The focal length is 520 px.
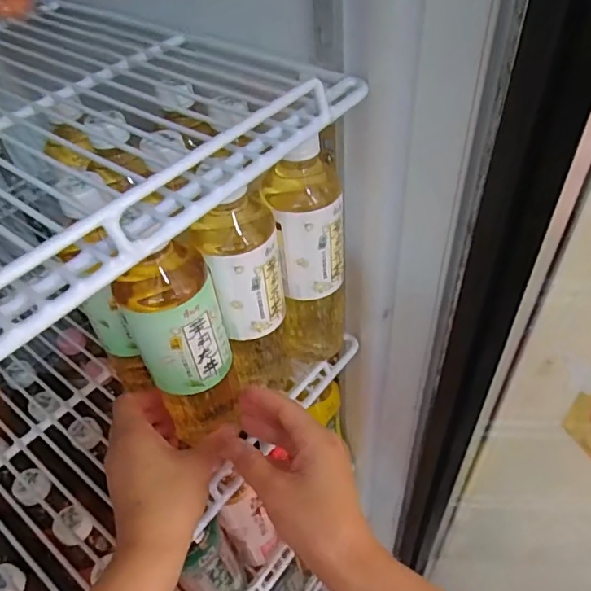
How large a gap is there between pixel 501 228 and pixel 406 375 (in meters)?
0.219

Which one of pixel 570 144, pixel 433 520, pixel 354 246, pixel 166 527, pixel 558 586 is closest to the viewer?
pixel 570 144

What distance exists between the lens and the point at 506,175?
304 mm

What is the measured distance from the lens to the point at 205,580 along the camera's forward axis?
1.687 ft

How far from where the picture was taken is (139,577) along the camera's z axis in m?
0.295

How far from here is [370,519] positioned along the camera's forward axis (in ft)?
2.565

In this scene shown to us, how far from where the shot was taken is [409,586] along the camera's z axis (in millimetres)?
300

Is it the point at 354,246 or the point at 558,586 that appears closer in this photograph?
the point at 354,246

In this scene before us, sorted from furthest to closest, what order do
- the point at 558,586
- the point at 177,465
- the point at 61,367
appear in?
the point at 558,586 > the point at 61,367 > the point at 177,465

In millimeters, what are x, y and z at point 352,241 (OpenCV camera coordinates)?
(48, -45, 435)

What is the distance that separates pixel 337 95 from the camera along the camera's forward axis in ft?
1.046

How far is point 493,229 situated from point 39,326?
0.874 ft

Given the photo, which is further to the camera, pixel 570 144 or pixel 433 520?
pixel 433 520

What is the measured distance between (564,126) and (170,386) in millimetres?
289

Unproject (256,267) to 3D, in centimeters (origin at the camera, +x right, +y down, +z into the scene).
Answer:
(-2.6, -1.9, 35.0)

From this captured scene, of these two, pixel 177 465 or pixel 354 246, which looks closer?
pixel 177 465

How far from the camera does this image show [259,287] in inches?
14.30

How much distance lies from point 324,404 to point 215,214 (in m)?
0.313

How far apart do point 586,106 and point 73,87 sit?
0.313m

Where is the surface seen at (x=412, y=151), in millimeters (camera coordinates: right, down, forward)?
(77, -95, 343)

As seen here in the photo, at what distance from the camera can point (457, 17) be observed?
27.3cm

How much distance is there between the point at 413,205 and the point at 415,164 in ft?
0.106

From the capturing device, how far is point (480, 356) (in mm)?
411
